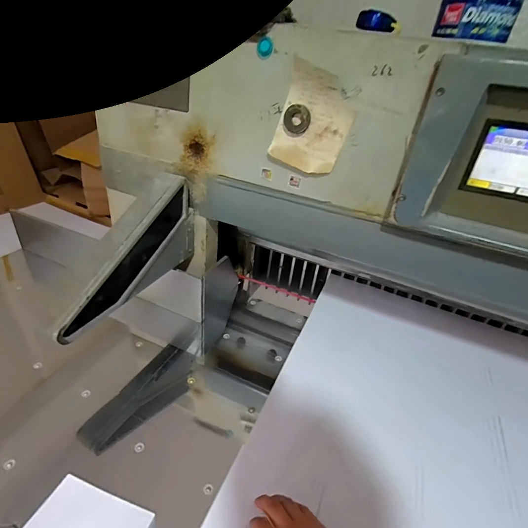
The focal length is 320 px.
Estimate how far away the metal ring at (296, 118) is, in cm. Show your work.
Edges: (296, 103), (296, 137)
True size ≈ 6.1 cm
Size in pixels = 137 - 103 = 34 px
Depth = focal length · true size / size in pixels = 320 · 6.1 / 34 = 57.4 cm
